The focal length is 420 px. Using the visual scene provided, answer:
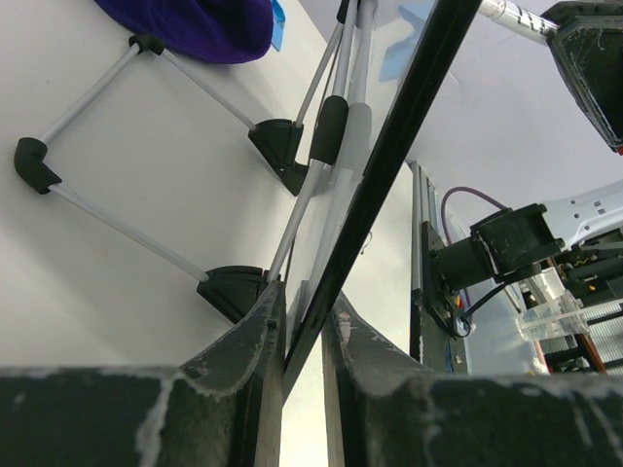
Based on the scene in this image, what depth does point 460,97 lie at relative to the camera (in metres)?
0.752

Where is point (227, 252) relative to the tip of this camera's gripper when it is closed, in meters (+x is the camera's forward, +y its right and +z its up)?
(0.114, -0.050, 0.007)

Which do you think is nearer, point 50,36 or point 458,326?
point 50,36

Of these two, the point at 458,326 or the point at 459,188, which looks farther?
the point at 459,188

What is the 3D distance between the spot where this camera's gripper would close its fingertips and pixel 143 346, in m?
0.090

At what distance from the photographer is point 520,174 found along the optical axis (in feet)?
2.669

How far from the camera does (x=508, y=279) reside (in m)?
0.527

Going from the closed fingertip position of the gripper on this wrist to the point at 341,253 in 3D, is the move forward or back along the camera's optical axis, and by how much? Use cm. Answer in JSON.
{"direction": "back", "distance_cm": 5.6}

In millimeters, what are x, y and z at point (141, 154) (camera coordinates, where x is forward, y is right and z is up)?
(240, -98, 46)

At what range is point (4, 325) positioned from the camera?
0.149 m

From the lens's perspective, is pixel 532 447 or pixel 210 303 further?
pixel 210 303

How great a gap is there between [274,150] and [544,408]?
318 millimetres

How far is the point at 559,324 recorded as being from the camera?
2.979 feet

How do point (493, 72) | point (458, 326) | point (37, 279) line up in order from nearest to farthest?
point (37, 279) < point (458, 326) < point (493, 72)

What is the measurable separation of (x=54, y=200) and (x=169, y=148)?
0.297ft

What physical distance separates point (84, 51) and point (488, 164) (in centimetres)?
74.5

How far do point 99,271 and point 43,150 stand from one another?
58mm

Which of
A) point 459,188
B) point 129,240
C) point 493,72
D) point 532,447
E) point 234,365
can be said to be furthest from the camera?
point 459,188

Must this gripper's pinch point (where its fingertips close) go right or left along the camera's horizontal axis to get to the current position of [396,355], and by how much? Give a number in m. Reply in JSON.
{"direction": "right", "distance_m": 0.019}

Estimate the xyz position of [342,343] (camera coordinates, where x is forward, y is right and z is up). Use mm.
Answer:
(87, 6, -23)

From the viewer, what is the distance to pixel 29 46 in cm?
20.9

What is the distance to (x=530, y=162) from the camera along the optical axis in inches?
31.43

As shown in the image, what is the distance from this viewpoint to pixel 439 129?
2.599 ft

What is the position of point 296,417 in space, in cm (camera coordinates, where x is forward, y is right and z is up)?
(25.1, -0.9, -11.0)

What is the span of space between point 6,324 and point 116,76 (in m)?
0.163

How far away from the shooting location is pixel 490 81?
28.68 inches

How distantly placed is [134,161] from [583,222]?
493mm
